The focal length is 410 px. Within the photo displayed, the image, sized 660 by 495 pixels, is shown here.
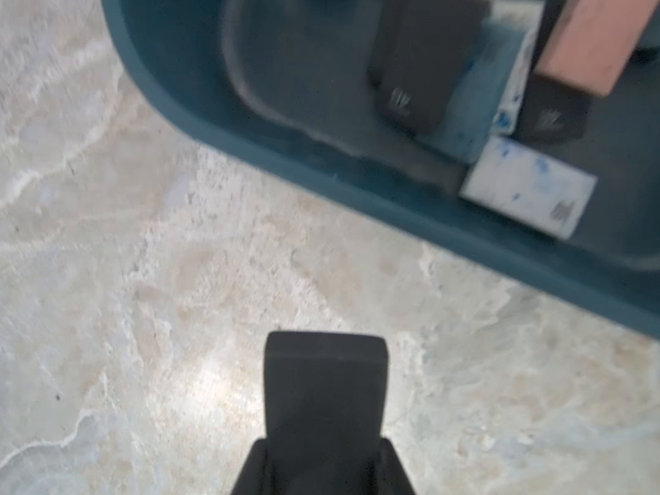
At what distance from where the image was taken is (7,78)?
186 mm

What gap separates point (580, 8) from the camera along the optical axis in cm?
13.0

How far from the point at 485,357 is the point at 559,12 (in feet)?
0.42

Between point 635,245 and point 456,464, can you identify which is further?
point 456,464

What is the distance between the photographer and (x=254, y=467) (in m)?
0.09

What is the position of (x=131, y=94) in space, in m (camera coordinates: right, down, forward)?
(-0.089, -0.064, 0.182)

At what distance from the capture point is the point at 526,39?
0.14 metres

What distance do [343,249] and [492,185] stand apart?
6.6 cm

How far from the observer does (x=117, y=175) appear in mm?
188

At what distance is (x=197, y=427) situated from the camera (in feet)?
0.66

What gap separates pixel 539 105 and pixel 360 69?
70 millimetres

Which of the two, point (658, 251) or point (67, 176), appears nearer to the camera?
point (658, 251)

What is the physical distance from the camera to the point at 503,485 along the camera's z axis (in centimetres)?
19.2

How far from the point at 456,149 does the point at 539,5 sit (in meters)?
0.05

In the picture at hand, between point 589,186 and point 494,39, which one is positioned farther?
point 589,186

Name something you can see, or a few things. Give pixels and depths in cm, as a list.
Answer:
- tabletop (219,378): 19.7 cm

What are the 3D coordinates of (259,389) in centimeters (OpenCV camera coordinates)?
(-3.3, 6.1, 19.6)

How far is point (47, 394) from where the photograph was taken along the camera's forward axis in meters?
0.21
